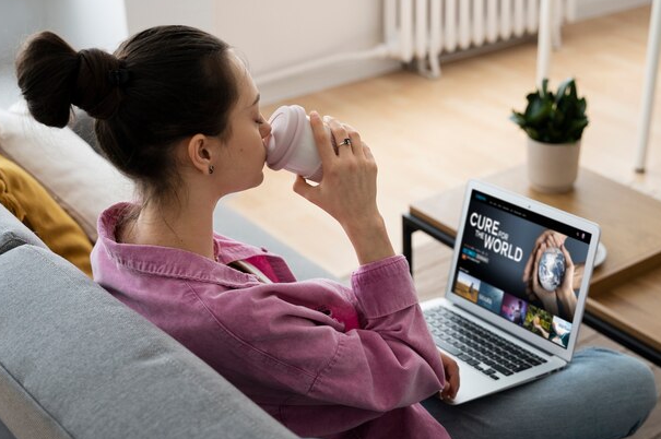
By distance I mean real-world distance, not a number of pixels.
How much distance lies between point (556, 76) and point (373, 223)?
305cm

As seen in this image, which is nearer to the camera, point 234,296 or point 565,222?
point 234,296

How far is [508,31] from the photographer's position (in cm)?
442

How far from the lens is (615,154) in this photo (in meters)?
3.55

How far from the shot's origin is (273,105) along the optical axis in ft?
13.4

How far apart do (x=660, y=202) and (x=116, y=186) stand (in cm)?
127

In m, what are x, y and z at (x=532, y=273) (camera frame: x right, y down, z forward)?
(0.36, 0.10, 1.78)

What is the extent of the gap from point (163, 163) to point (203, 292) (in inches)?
6.9

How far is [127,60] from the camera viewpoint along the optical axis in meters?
1.23

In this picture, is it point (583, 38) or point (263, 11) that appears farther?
point (583, 38)

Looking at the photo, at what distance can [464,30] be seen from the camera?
4298mm

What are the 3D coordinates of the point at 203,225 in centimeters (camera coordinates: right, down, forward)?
(-17, 1, 130)

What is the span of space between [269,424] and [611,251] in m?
1.38

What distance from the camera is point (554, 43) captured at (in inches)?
179

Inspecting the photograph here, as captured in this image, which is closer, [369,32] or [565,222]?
[565,222]

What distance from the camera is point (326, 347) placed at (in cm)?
122

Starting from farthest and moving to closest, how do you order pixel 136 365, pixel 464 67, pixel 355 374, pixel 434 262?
1. pixel 464 67
2. pixel 434 262
3. pixel 355 374
4. pixel 136 365

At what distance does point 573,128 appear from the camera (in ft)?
7.54

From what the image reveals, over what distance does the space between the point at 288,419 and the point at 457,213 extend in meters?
1.16

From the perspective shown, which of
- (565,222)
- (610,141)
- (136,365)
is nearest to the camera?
(136,365)

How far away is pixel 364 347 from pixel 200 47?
0.43 metres

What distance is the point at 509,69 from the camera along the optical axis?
4.35 meters

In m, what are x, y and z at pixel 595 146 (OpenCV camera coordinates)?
(0.96, -0.26, 3.61)
